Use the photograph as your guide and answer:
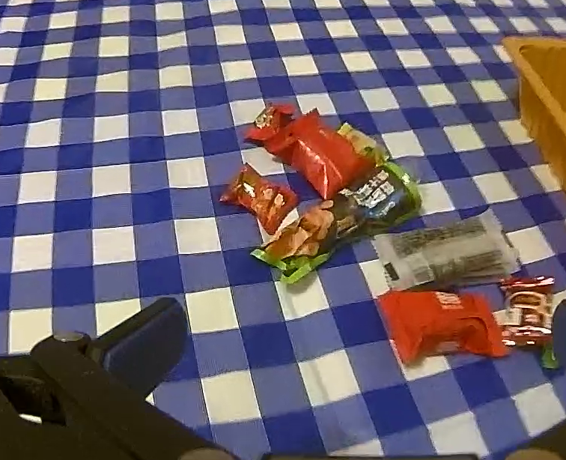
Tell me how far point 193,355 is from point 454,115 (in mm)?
294

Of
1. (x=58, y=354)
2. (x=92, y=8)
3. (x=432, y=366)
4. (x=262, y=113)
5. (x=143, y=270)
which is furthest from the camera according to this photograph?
(x=92, y=8)

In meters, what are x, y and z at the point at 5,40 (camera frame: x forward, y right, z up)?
(0.475, -0.277, 0.173)

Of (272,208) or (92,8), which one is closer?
(272,208)

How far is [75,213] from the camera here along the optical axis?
1.188ft

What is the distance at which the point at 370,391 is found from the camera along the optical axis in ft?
0.975

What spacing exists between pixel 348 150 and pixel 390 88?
121 millimetres

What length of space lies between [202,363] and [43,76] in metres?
0.298

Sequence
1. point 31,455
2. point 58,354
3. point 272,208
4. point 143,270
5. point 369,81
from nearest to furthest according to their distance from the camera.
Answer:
point 31,455 → point 58,354 → point 143,270 → point 272,208 → point 369,81

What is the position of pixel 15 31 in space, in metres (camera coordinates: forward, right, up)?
(0.485, -0.273, 0.186)

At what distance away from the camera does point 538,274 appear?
1.142ft

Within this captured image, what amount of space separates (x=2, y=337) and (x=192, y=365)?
4.61 inches

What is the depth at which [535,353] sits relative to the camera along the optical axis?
31.0 centimetres

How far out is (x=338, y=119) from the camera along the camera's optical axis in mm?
437

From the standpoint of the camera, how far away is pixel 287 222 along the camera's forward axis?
1.205 feet

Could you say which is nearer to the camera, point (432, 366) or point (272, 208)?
point (432, 366)

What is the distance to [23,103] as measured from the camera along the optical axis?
424 millimetres

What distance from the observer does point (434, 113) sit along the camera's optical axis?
1.470 ft

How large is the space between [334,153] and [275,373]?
0.510ft

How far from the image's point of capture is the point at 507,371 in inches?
11.93

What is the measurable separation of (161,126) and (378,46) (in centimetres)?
22.4

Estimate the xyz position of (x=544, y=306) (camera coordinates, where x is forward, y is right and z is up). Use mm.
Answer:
(311, 156, -50)

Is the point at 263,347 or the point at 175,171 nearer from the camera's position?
the point at 263,347
